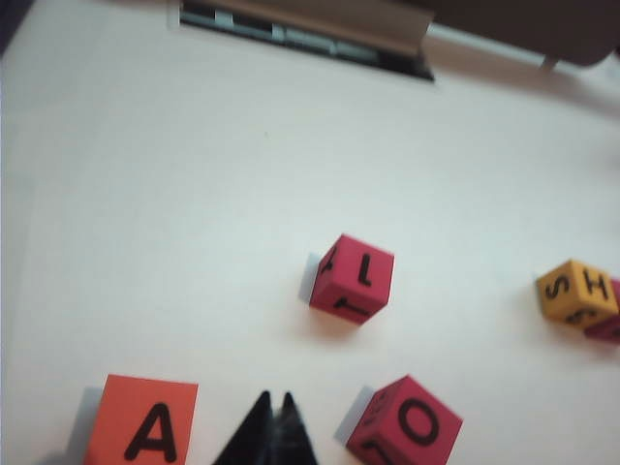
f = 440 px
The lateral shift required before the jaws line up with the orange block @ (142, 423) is 8.7 centimetres to the left.
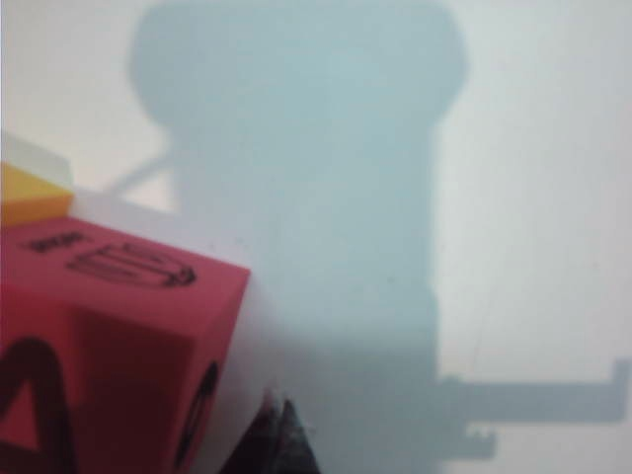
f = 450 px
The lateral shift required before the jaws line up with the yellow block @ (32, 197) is 5.9 centimetres to the left.
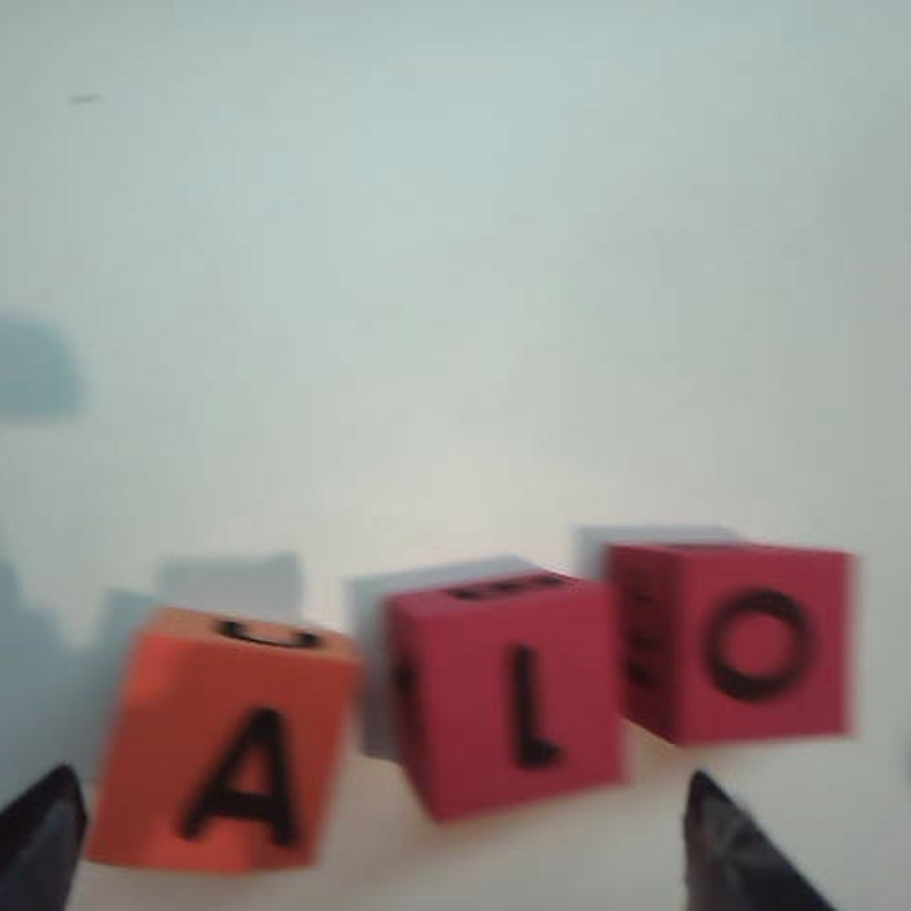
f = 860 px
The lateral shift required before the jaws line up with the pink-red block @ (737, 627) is 7.8 centimetres to the right.
